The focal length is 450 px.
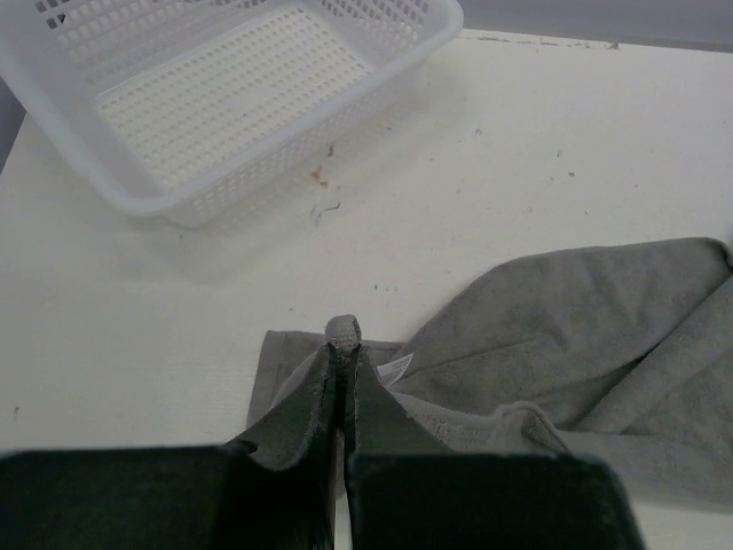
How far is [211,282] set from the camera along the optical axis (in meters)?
0.39

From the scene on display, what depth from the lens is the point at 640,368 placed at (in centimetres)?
38.8

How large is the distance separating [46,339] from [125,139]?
20.4cm

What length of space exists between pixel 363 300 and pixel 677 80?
1.588 ft

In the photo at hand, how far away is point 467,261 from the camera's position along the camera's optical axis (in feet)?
1.38

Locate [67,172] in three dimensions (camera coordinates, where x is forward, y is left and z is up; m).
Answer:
(0.423, 0.294, 0.102)

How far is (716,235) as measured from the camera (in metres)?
0.46

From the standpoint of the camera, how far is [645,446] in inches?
14.08

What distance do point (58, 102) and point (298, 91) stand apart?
221 mm

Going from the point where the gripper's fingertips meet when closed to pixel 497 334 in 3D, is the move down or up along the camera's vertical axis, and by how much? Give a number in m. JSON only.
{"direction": "down", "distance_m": 0.025}

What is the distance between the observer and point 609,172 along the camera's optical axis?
477 mm

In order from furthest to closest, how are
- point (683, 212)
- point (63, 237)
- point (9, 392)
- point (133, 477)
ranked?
point (683, 212), point (63, 237), point (9, 392), point (133, 477)

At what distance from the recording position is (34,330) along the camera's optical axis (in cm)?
36.4

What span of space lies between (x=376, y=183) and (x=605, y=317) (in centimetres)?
25.2

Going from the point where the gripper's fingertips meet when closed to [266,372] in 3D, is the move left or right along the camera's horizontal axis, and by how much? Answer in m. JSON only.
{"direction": "left", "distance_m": 0.080}

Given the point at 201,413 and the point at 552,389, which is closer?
the point at 201,413

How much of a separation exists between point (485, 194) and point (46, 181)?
424 mm

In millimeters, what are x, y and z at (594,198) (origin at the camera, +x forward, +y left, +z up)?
(462, -230, 83)

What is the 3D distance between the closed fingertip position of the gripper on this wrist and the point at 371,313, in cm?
24.6

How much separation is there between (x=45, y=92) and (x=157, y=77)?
0.15 metres

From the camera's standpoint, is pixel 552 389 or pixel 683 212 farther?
pixel 683 212

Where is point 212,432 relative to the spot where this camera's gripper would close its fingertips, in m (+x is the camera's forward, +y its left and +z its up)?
(0.197, 0.117, -0.095)

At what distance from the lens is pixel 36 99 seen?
1.062ft

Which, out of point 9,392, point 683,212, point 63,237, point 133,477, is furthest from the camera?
point 683,212

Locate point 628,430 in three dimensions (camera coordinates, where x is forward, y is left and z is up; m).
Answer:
(0.368, -0.212, -0.126)

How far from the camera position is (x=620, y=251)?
1.443ft

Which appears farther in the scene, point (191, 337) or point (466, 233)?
point (466, 233)
